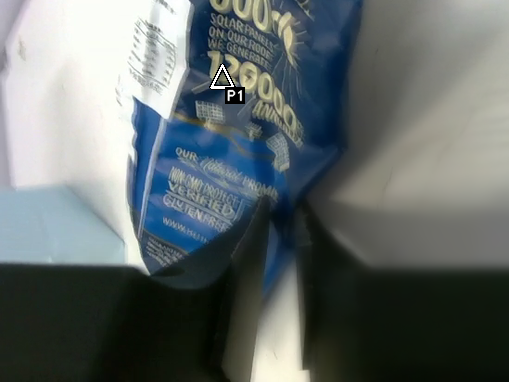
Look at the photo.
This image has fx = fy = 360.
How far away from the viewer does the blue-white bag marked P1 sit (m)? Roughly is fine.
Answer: 0.13
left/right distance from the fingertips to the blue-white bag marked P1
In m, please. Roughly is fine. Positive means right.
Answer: -0.02
